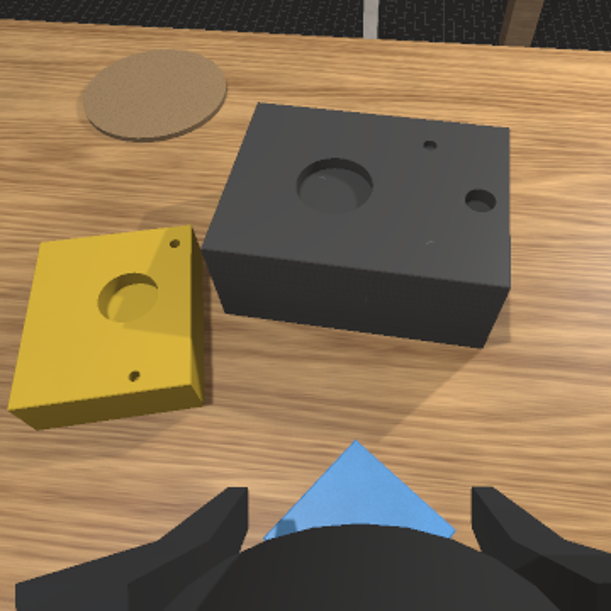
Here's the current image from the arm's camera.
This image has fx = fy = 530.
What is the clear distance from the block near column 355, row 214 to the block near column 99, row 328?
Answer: approximately 1.1 cm
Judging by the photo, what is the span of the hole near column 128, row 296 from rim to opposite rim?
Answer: approximately 2.9 cm
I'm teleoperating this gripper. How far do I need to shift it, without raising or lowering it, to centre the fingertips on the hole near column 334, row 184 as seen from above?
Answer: approximately 15.7 cm
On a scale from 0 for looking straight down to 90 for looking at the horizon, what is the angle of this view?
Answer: approximately 33 degrees
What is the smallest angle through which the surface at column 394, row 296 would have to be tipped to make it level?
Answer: approximately 90 degrees
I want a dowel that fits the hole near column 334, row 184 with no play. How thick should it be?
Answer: approximately 3.8 cm
